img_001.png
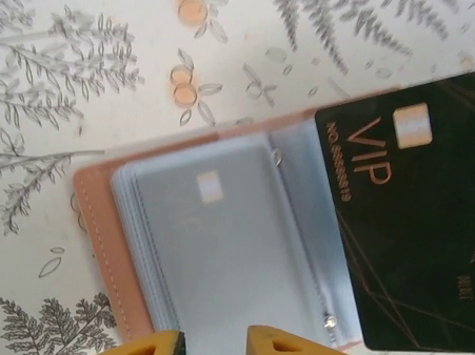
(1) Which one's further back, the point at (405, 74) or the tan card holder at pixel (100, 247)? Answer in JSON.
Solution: {"estimate": "point at (405, 74)"}
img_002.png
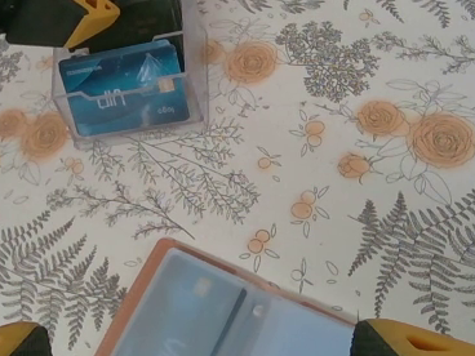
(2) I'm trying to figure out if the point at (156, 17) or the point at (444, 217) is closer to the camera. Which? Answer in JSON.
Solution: {"estimate": "point at (444, 217)"}
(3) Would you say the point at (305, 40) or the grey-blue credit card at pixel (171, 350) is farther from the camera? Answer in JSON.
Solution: {"estimate": "point at (305, 40)"}
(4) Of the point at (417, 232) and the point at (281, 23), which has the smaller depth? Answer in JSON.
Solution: {"estimate": "point at (417, 232)"}
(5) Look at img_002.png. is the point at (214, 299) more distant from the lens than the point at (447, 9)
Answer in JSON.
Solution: {"estimate": false}
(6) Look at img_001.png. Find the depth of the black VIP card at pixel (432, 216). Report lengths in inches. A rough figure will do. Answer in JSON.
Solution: {"estimate_in": 5}
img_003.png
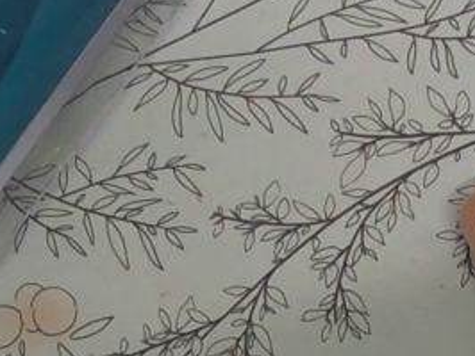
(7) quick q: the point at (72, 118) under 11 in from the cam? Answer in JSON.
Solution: {"estimate": true}
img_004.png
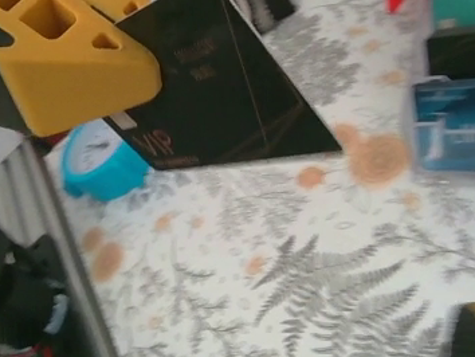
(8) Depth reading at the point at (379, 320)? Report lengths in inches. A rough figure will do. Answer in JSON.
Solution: {"estimate_in": 13}
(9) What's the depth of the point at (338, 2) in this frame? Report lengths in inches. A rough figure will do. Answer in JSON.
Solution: {"estimate_in": 20}
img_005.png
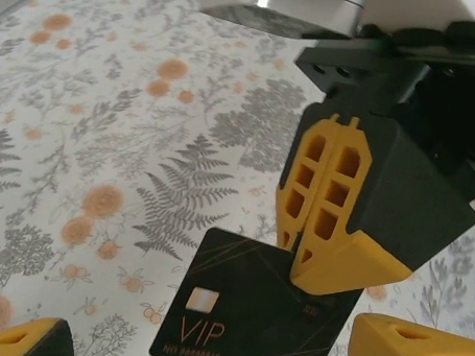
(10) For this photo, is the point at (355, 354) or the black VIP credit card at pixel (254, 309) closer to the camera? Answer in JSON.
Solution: {"estimate": "point at (355, 354)"}
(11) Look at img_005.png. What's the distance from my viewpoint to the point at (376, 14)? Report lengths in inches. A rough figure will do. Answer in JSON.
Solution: {"estimate_in": 6}
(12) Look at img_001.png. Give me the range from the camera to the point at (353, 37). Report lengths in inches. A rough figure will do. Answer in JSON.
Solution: {"estimate_in": 8}
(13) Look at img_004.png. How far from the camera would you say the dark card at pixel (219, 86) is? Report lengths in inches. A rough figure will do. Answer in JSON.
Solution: {"estimate_in": 5}
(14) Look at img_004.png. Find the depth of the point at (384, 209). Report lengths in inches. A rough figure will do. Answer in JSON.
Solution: {"estimate_in": 15}
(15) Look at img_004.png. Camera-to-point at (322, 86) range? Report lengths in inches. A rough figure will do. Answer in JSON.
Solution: {"estimate_in": 18}
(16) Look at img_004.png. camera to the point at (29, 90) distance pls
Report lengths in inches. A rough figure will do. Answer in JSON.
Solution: {"estimate_in": 5}
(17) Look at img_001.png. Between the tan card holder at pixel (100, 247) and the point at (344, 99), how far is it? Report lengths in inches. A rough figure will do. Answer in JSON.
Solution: {"estimate_in": 5}
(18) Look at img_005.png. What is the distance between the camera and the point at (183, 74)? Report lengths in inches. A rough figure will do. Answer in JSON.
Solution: {"estimate_in": 21}
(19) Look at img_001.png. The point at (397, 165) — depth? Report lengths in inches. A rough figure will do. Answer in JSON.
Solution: {"estimate_in": 5}
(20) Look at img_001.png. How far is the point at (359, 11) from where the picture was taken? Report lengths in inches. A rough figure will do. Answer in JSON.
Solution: {"estimate_in": 8}
